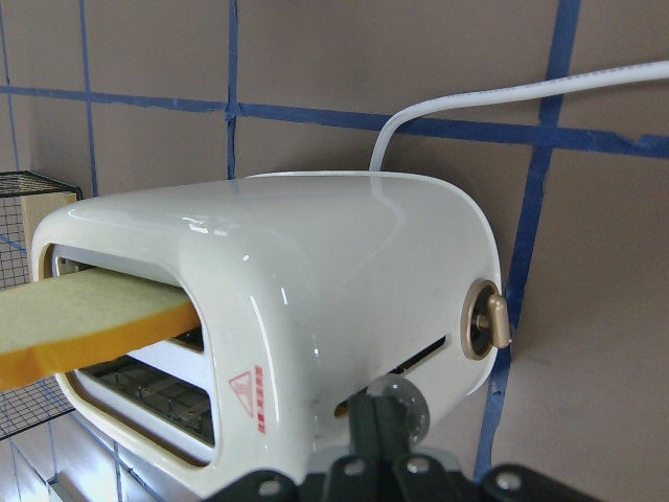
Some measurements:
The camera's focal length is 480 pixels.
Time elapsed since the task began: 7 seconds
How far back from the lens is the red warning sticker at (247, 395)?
16.4 cm.
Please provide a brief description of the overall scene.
A glossy white toaster lies on a brown surface marked with a grid of blue tape, with a pale yellow slice edged in orange protruding from one of its slots. A white cable extends from the toaster towards the right, and part of a black wire mesh container is visible at the left. The dark gripper is at the bottom of the view, beside the side of the toaster.
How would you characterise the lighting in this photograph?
Bright, with some glossy reflections.
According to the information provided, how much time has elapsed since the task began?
Seven seconds have elapsed since the task began.
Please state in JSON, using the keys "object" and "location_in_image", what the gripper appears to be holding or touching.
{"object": "round, translucent grey lever knob", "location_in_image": "bottom centre"}
